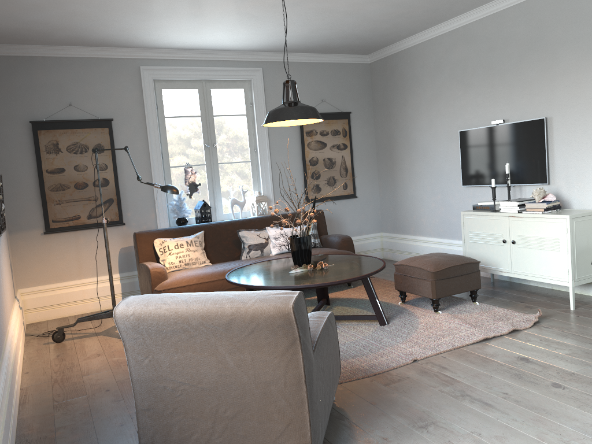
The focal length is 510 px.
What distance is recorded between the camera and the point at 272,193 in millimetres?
6283

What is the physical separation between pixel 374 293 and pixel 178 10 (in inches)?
114

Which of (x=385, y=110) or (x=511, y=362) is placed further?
(x=385, y=110)

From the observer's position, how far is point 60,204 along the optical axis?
523 cm

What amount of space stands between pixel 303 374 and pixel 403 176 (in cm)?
484

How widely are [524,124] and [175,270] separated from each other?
11.8 feet

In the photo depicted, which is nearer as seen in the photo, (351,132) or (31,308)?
(31,308)

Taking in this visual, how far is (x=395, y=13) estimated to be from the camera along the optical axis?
198 inches

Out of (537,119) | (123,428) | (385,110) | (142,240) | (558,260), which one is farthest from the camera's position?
(385,110)

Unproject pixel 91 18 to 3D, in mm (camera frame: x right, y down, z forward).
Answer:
(-1760, -1721, 4415)

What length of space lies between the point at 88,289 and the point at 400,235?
383cm

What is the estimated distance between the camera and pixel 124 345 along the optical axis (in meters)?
2.19

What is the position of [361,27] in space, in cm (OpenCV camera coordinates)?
(69, -202, 542)

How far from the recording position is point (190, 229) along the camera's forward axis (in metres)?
5.28

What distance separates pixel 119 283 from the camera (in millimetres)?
5528

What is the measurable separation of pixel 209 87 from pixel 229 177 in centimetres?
107

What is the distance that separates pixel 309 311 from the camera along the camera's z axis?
4603 millimetres

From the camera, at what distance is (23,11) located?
4099 millimetres

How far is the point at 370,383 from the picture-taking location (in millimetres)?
3016

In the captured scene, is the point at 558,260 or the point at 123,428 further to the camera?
the point at 558,260

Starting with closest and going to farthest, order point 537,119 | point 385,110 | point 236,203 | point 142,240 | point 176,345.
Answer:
point 176,345 < point 537,119 < point 142,240 < point 236,203 < point 385,110

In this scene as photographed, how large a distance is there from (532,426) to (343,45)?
486 cm

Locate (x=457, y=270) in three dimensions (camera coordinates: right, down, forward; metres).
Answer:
(1.33, 0.43, 4.24)
